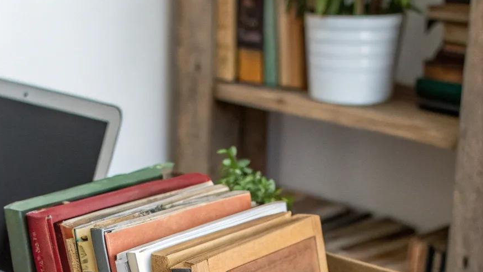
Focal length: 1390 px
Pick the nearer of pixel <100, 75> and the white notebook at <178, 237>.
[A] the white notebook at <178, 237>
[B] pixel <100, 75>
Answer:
A
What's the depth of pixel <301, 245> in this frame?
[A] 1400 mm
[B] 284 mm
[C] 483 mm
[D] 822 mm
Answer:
A
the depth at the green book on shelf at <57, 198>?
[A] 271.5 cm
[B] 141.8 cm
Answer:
B
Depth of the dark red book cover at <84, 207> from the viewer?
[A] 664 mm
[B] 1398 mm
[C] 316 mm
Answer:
B
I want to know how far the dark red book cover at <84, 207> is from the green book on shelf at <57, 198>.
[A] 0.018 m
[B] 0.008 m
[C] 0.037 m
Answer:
C
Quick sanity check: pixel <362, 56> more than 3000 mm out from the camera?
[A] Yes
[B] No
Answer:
B
